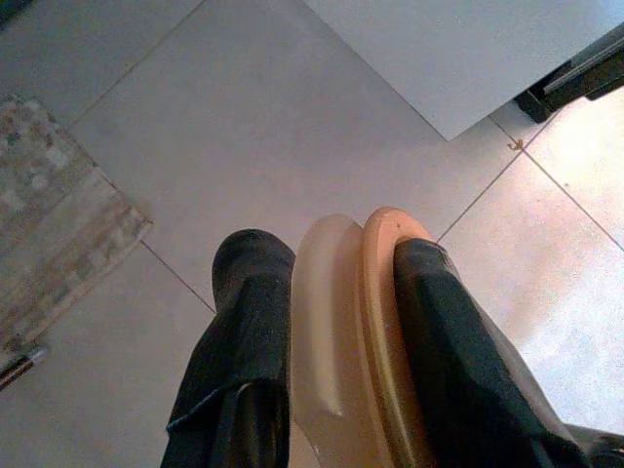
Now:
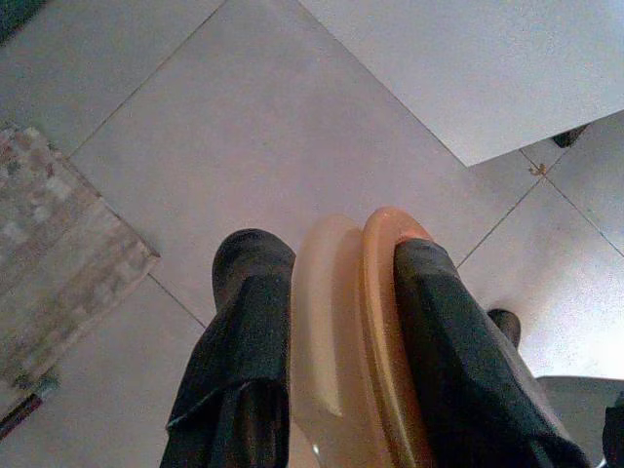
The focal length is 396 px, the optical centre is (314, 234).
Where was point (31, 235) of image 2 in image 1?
[28, 202]
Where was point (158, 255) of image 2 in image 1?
[151, 222]
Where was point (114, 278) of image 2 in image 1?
[108, 244]
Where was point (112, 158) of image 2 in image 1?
[109, 130]
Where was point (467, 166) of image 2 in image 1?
[448, 140]
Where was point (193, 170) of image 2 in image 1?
[187, 142]
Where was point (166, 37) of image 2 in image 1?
[164, 17]
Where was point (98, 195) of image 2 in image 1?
[95, 165]
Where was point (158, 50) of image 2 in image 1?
[156, 29]
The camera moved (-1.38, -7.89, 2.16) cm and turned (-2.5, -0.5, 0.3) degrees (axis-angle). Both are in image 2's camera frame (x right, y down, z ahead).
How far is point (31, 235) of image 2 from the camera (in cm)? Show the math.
Same point in image 1: (28, 202)
Lens distortion: small
With the camera's turn undone = (28, 202) rotated by (2.5, 0.5, -0.3) degrees = (32, 186)
Shift in y = 186 - 235 = -49 px
Pixels from centre = 186 - 234 = -48 px
Depth = (focal length × move down - pixels from centre × move ahead) / shift = (396 × (-7.89) - (-48) × 2.16) / (-49) = (-3124.44 - (-103.68)) / (-49) = -3020.76 / (-49) = 61.6 cm
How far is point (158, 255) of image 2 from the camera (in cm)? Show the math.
Same point in image 1: (151, 222)
Lens distortion: small
With the camera's turn undone = (151, 222) rotated by (2.5, 0.5, -0.3) degrees = (155, 206)
Shift in y = 206 - 255 = -49 px
Pixels from centre = 206 - 234 = -28 px
Depth = (focal length × move down - pixels from centre × move ahead) / shift = (396 × (-7.89) - (-28) × 2.16) / (-49) = (-3124.44 - (-60.48)) / (-49) = -3063.96 / (-49) = 62.5 cm
